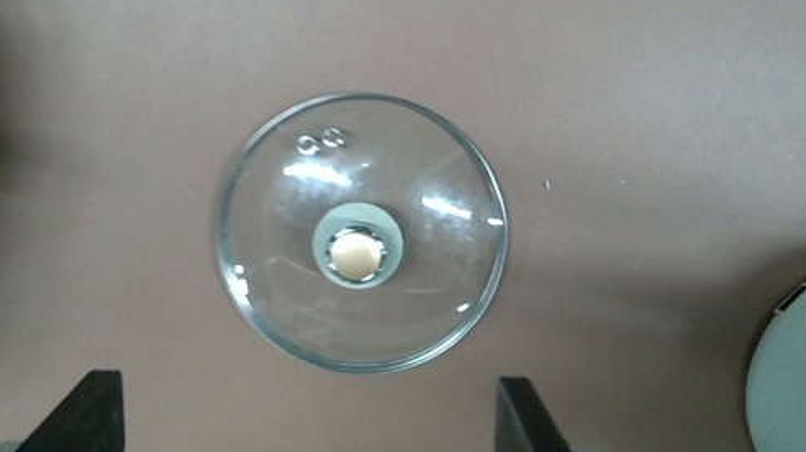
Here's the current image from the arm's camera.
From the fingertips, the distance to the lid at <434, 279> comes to 385 millimetres.
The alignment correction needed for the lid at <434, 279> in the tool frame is 81 millimetres right and 62 millimetres down.
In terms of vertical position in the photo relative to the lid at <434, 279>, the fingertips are further down.
